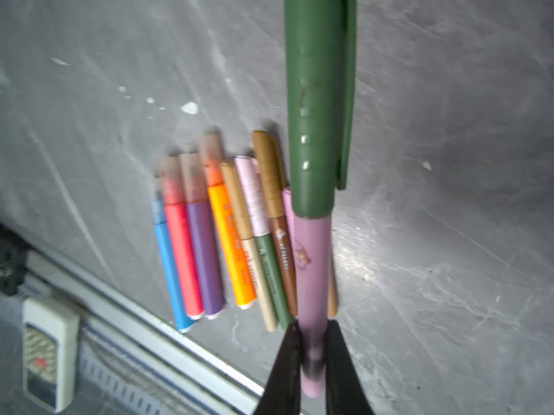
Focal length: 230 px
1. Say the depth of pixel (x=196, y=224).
19.5 cm
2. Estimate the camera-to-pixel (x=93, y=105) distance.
22.1 cm
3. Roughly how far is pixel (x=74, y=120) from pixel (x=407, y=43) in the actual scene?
27.6 cm
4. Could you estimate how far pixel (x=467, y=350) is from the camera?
15.6 cm
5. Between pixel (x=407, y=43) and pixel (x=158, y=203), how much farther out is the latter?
7.8 cm
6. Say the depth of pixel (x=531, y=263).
12.9 cm
